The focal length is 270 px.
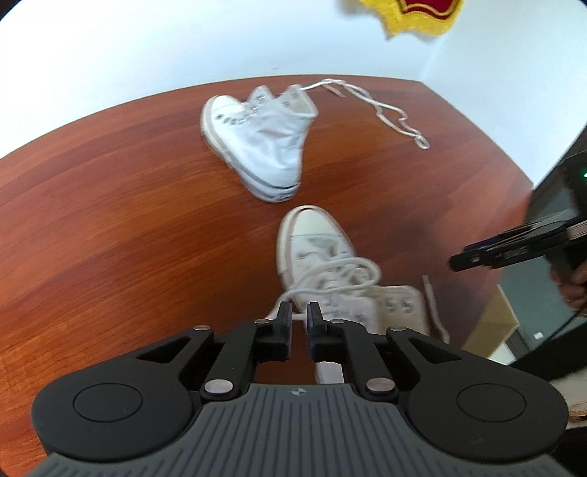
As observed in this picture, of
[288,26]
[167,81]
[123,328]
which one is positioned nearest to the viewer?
[123,328]

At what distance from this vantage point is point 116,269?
0.257 metres

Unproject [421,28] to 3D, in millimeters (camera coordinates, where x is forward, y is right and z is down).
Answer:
(709, 448, -790)

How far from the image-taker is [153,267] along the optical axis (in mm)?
273

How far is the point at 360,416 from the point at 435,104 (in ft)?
3.741

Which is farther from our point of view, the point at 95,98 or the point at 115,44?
the point at 95,98

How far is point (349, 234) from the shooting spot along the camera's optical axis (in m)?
0.377

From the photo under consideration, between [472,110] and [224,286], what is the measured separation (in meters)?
1.219

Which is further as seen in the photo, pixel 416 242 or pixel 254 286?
pixel 416 242

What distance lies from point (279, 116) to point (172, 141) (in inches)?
8.41

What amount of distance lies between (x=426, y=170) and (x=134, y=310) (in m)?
0.589

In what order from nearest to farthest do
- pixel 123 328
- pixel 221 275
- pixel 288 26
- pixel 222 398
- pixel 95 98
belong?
pixel 222 398, pixel 123 328, pixel 221 275, pixel 95 98, pixel 288 26

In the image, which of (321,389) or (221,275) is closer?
(321,389)

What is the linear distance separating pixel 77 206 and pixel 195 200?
0.176 m

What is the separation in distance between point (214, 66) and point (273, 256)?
484 millimetres

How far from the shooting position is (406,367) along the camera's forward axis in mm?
71

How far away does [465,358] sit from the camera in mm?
66

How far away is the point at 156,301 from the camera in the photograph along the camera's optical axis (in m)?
0.254

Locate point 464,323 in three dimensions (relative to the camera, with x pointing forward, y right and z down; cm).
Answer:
(34.2, 24.4, 12.1)

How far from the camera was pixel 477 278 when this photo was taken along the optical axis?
0.402 metres

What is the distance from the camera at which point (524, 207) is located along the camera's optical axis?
64.9 cm

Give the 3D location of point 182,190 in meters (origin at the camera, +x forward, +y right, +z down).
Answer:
(0.342, -0.159, -0.068)

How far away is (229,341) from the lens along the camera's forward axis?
87 mm
